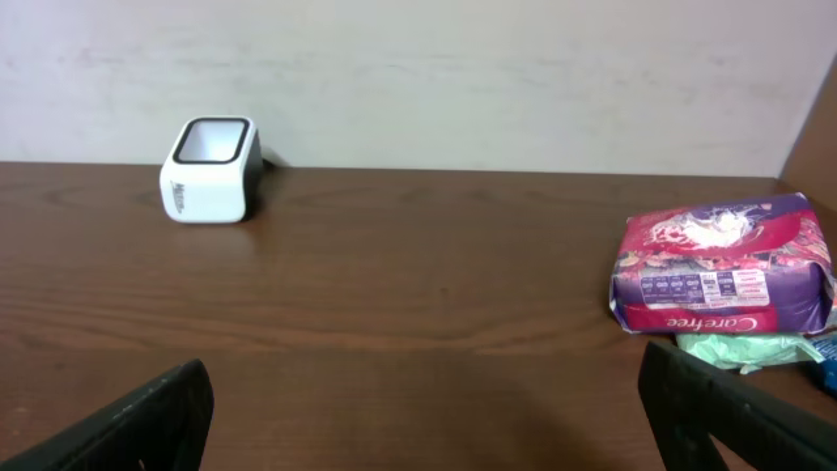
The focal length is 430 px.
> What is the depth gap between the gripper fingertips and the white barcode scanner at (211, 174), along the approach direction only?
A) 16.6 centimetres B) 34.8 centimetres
B) 34.8 centimetres
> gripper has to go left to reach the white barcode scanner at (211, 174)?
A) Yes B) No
A) Yes
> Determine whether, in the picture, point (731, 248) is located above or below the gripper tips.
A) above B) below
A) above
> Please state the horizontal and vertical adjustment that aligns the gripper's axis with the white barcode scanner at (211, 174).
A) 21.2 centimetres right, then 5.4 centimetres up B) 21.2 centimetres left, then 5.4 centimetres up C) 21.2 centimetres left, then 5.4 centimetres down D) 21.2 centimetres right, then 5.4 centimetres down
C) 21.2 centimetres left, then 5.4 centimetres down
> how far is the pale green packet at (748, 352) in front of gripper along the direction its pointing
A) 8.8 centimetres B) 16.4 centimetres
B) 16.4 centimetres
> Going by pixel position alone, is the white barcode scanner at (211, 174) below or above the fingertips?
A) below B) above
B) above
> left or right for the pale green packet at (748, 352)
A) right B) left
A) right
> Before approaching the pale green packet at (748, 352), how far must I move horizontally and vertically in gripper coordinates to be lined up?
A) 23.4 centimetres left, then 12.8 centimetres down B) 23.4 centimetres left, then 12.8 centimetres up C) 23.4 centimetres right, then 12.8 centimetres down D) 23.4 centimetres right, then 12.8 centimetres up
C) 23.4 centimetres right, then 12.8 centimetres down
